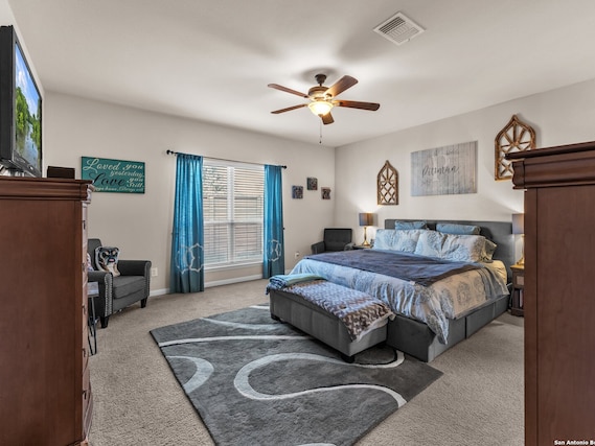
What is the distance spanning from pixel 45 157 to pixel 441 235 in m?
5.06

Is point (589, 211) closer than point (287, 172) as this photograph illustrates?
Yes

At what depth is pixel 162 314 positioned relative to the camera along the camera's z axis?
3.62 meters

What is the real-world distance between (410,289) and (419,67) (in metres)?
2.17

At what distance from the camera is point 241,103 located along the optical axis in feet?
12.9

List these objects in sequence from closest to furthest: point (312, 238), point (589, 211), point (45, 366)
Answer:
1. point (589, 211)
2. point (45, 366)
3. point (312, 238)

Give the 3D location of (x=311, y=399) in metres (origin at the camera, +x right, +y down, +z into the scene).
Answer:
(0.09, 1.17, 1.98)

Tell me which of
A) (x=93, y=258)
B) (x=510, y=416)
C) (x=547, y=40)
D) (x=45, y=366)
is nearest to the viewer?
(x=45, y=366)

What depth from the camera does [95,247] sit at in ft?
12.1

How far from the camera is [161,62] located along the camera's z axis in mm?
2909

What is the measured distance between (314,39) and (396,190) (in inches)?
131

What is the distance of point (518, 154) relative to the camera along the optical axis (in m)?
0.62

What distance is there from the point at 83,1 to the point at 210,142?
274cm

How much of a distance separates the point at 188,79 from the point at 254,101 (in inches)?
33.7

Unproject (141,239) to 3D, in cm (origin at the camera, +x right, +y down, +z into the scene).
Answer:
(-218, 23, 429)

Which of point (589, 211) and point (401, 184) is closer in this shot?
point (589, 211)

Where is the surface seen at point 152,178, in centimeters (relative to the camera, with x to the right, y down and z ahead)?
(-207, -65, 437)

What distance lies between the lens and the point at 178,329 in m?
3.15

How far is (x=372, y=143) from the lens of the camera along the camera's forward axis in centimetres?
563

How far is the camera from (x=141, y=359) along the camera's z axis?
2.57 meters

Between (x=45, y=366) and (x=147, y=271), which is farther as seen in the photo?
(x=147, y=271)

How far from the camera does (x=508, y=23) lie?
220cm

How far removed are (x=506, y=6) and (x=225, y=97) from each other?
9.56 feet
